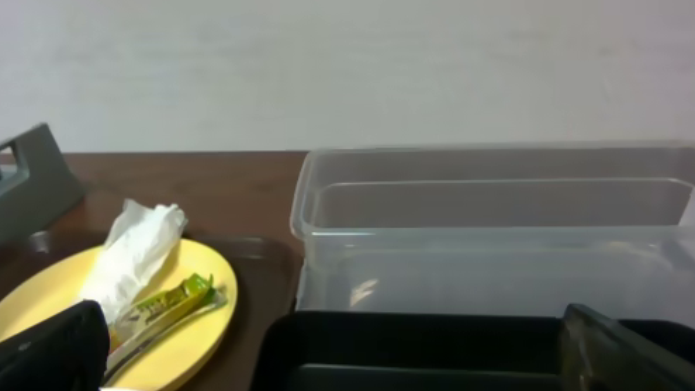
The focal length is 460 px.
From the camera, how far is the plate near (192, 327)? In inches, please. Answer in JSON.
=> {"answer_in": 13.3}
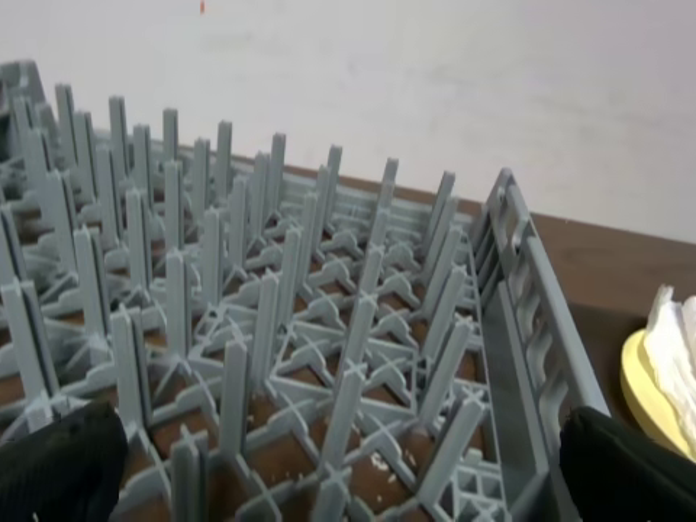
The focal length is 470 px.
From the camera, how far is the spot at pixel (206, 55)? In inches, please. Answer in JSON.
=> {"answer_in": 21.5}
